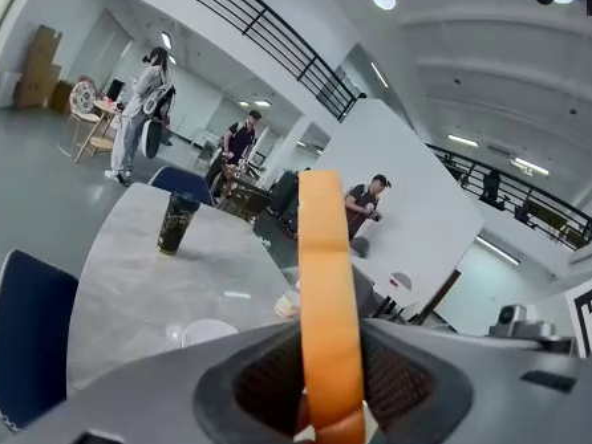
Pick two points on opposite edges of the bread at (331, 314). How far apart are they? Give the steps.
Real span: about 2.8 cm
Opposite edges: (300, 317), (357, 313)
Span in pixels = sqrt((357 - 300)^2 + (317 - 313)^2) = 57 px
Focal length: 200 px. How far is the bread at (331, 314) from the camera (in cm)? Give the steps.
Depth = focal length * real span / span in pixels = 200 * 2.8 / 57 = 9.8 cm
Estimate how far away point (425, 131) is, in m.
6.193
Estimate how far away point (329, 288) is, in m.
0.095
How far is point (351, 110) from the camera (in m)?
4.292
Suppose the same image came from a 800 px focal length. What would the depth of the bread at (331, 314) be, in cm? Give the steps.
Depth = focal length * real span / span in pixels = 800 * 2.8 / 57 = 39.3 cm
